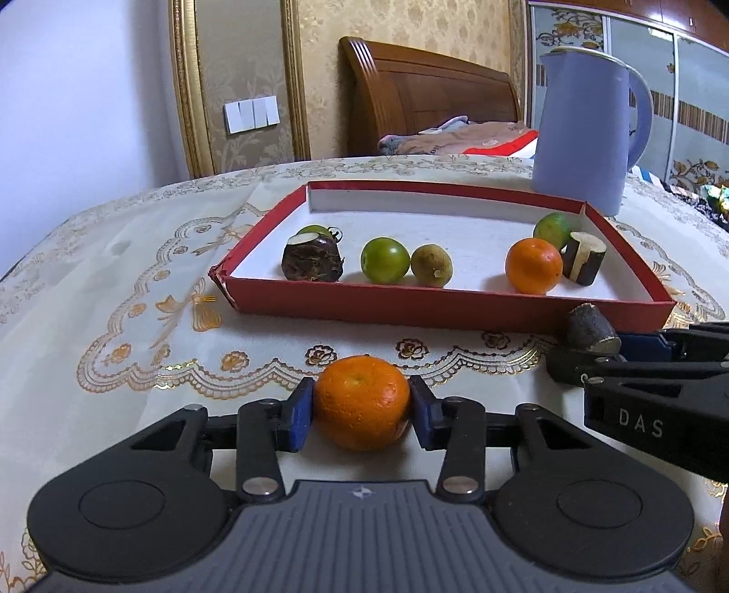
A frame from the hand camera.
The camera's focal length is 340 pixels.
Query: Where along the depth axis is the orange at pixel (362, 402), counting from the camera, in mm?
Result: 126 millimetres
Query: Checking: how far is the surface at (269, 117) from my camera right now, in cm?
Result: 86.6 centimetres
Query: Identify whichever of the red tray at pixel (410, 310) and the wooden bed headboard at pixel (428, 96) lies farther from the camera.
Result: the wooden bed headboard
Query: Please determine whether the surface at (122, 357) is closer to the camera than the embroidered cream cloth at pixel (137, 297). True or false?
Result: true
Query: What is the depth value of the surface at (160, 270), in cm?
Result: 28.8 centimetres
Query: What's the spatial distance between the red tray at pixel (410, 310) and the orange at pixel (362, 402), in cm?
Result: 8.4 centimetres
